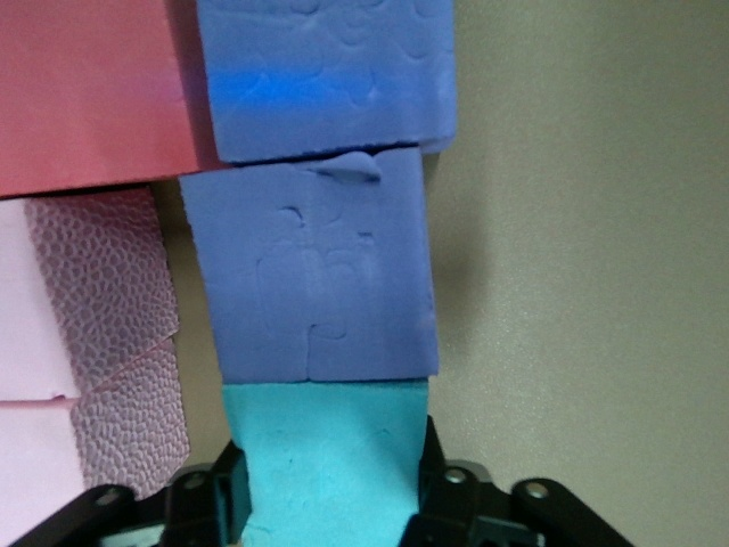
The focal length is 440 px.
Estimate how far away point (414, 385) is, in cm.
12.0
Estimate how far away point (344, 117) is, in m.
0.103
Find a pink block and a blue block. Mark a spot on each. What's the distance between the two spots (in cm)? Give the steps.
Pink block: at (68, 342), depth ≈ 12.8 cm
Blue block: at (325, 456), depth ≈ 12.8 cm
Offset in the image plane ≈ 8.2 cm
Depth offset = 12.8 − 12.8 = 0.0 cm
Total distance = √(offset in the image plane² + depth offset²) = √(8.2² + 0.0²) = 8.2 cm
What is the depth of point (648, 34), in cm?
14.6
